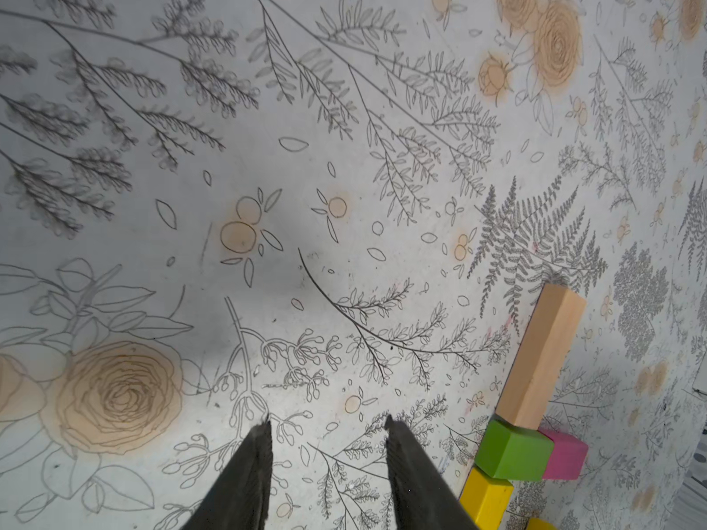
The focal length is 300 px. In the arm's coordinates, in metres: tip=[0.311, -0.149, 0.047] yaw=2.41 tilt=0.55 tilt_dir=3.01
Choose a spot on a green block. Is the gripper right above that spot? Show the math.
Green block: at (515, 449)
Going straight down, the gripper lands at: (285, 379)
Error right in the picture ≈ 0.147 m
Error up in the picture ≈ -0.074 m
Picture right, in the arm's axes = (cos(yaw), sin(yaw)) = (cos(2.41), sin(2.41)) = (-0.744, 0.668)
Picture up, in the arm's axes = (-sin(yaw), cos(yaw)) = (-0.668, -0.744)
Move = error right × picture right + error up × picture up = 0.147 × (-0.744, 0.668) + (-0.074) × (-0.668, -0.744) = (-0.060, 0.153) m
Goal = tip + move = (0.311, -0.149) + (-0.060, 0.153) = (0.251, 0.004) m
Length of the move = √((-0.060)² + 0.153²) = 0.164 m
Lined up (within 0.02 m)? 0.164 ≥ 0.02, so no
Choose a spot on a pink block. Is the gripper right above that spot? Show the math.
Pink block: at (565, 464)
Going straight down, the gripper lands at: (285, 379)
Error right in the picture ≈ 0.218 m
Error up in the picture ≈ -0.114 m
Picture right, in the arm's axes = (cos(yaw), sin(yaw)) = (cos(2.41), sin(2.41)) = (-0.744, 0.668)
Picture up, in the arm's axes = (-sin(yaw), cos(yaw)) = (-0.668, -0.744)
Move = error right × picture right + error up × picture up = 0.218 × (-0.744, 0.668) + (-0.114) × (-0.668, -0.744) = (-0.086, 0.230) m
Goal = tip + move = (0.311, -0.149) + (-0.086, 0.230) = (0.225, 0.081) m
Length of the move = √((-0.086)² + 0.230²) = 0.246 m
Lined up (within 0.02 m)? 0.246 ≥ 0.02, so no
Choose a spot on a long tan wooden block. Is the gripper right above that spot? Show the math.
Long tan wooden block: at (556, 317)
Going straight down, the gripper lands at: (285, 379)
Error right in the picture ≈ 0.171 m
Error up in the picture ≈ 0.006 m
Picture right, in the arm's axes = (cos(yaw), sin(yaw)) = (cos(2.41), sin(2.41)) = (-0.744, 0.668)
Picture up, in the arm's axes = (-sin(yaw), cos(yaw)) = (-0.668, -0.744)
Move = error right × picture right + error up × picture up = 0.171 × (-0.744, 0.668) + 0.006 × (-0.668, -0.744) = (-0.131, 0.110) m
Goal = tip + move = (0.311, -0.149) + (-0.131, 0.110) = (0.180, -0.039) m
Length of the move = √((-0.131)² + 0.110²) = 0.171 m
Lined up (within 0.02 m)? 0.171 ≥ 0.02, so no
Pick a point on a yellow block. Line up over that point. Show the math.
Yellow block: at (485, 495)
Going straight down, the gripper lands at: (285, 379)
Error right in the picture ≈ 0.127 m
Error up in the picture ≈ -0.101 m
Picture right, in the arm's axes = (cos(yaw), sin(yaw)) = (cos(2.41), sin(2.41)) = (-0.744, 0.668)
Picture up, in the arm's axes = (-sin(yaw), cos(yaw)) = (-0.668, -0.744)
Move = error right × picture right + error up × picture up = 0.127 × (-0.744, 0.668) + (-0.101) × (-0.668, -0.744) = (-0.027, 0.160) m
Goal = tip + move = (0.311, -0.149) + (-0.027, 0.160) = (0.284, 0.011) m
Length of the move = √((-0.027)² + 0.160²) = 0.162 m
Lined up to begin with (within 0.02 m)? 0.162 ≥ 0.02, so no
